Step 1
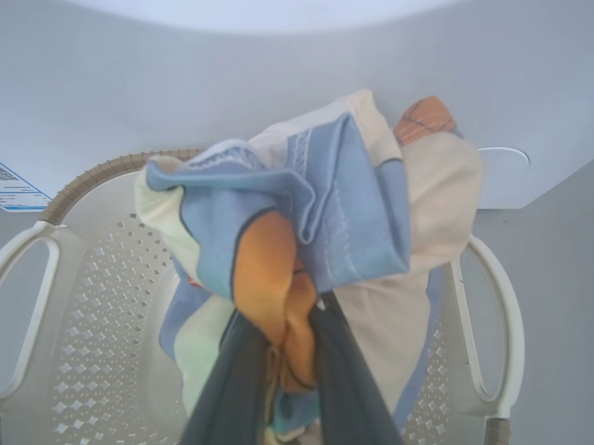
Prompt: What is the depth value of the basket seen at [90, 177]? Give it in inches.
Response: about 7.5 inches

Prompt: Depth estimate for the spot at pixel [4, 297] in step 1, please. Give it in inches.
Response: about 11.6 inches

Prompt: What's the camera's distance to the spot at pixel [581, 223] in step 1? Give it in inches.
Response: about 12.5 inches

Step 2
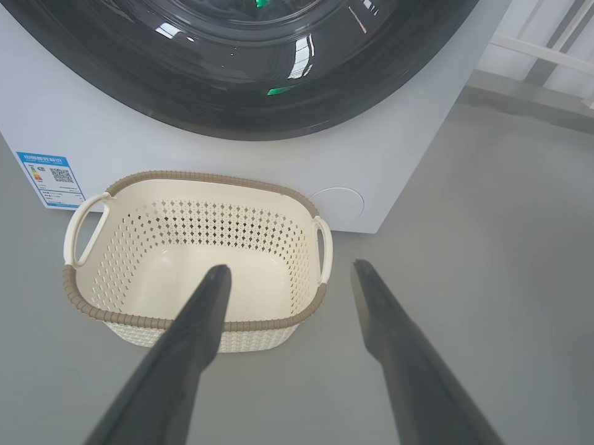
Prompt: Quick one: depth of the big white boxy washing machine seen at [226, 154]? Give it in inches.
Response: about 16.1 inches

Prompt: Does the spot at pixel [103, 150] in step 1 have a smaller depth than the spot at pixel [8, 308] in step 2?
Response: yes

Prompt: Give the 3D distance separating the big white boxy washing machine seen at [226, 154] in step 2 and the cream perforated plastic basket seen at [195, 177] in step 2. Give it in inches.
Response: about 2.2 inches

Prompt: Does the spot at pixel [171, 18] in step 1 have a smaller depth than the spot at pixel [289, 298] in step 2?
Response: yes

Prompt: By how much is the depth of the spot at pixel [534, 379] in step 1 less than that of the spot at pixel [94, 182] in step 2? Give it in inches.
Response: 6.8 inches

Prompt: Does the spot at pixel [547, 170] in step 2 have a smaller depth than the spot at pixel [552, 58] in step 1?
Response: no

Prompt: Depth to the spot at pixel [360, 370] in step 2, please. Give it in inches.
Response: about 16.5 inches

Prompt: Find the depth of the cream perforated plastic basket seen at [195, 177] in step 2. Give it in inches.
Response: about 16.6 inches

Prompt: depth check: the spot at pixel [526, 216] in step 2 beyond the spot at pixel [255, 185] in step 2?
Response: yes

